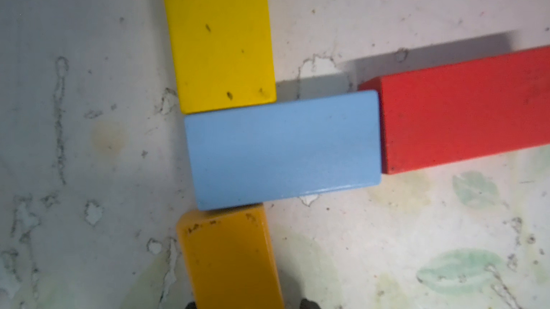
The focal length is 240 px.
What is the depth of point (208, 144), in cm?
7.3
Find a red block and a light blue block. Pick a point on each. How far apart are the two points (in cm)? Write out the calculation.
Red block: pixel (480, 107), depth ≈ 7.6 cm
Light blue block: pixel (269, 152), depth ≈ 7.5 cm
Difference in the image plane ≈ 6.8 cm
Depth difference = 7.6 - 7.5 = 0.1 cm
Straight-line distance = √(difference in the image plane² + depth difference²) = √(6.8² + 0.1²) = 6.8 cm
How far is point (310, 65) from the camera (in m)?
0.084
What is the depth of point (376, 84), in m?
0.075
